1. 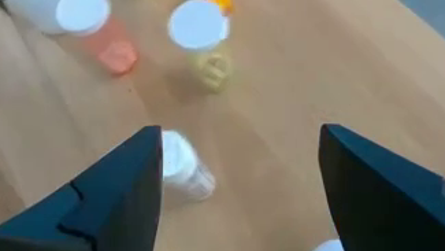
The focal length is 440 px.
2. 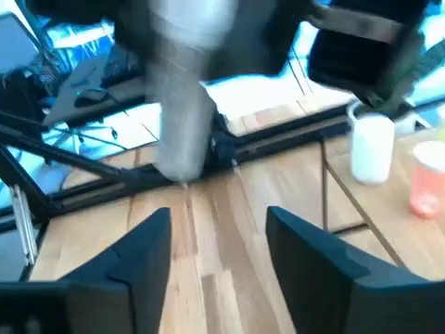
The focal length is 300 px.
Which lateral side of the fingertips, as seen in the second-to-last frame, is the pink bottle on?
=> left
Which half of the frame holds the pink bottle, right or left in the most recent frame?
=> right
